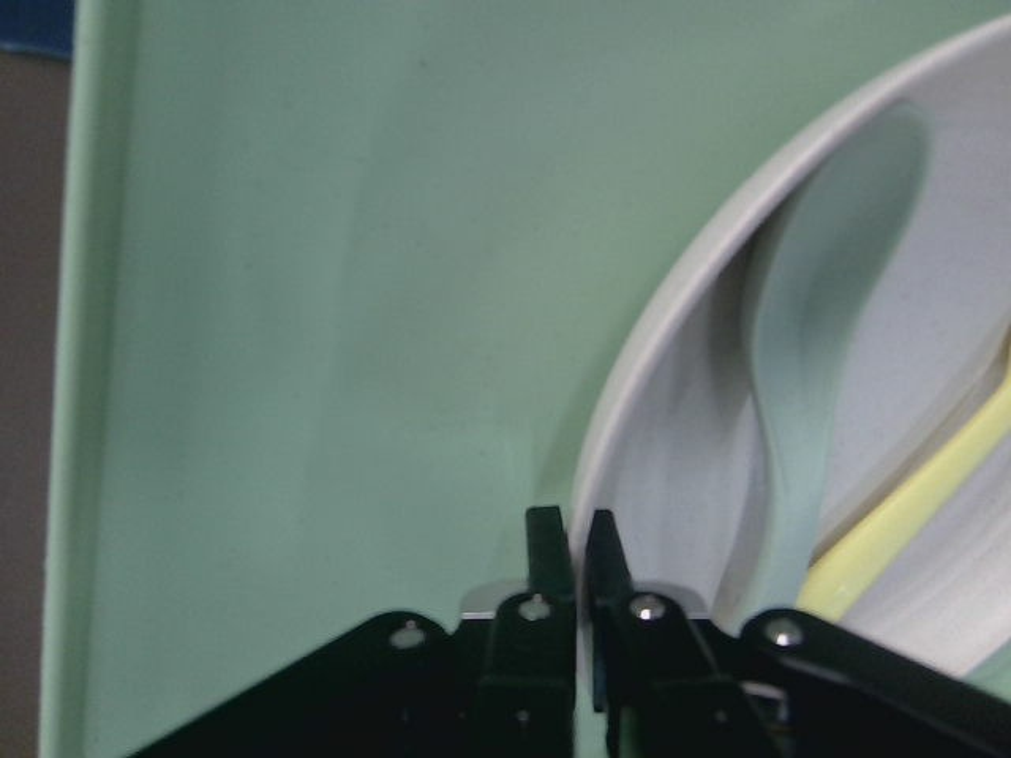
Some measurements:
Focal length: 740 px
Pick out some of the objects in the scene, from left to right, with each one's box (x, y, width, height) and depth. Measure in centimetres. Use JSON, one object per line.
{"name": "green tray", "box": [41, 0, 967, 758], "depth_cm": 13.6}
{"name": "light green spoon", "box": [731, 104, 198, 517], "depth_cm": 15.8}
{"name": "yellow spoon", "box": [798, 354, 213, 267], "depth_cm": 20.1}

